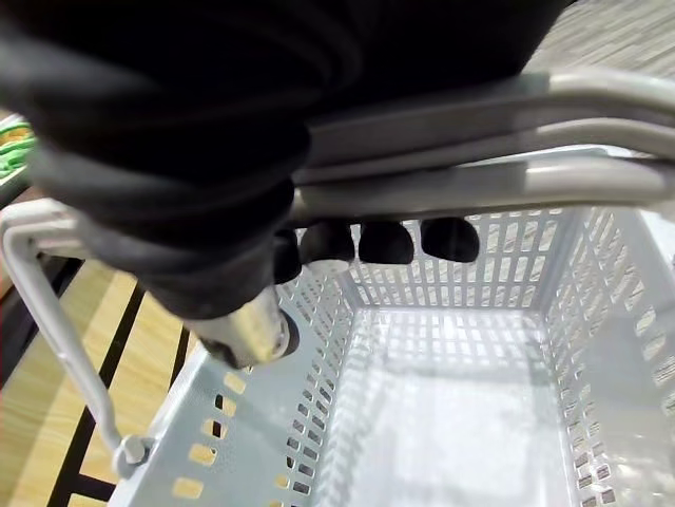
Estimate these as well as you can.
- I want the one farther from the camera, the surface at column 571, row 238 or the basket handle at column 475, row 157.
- the surface at column 571, row 238
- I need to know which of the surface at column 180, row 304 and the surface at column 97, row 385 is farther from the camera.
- the surface at column 97, row 385
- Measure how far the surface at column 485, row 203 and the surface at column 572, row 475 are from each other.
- about 29.2 cm
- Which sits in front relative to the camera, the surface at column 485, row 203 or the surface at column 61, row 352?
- the surface at column 485, row 203
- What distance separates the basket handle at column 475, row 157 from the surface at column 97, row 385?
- about 17.2 cm
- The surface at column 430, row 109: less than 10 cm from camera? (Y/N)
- Y
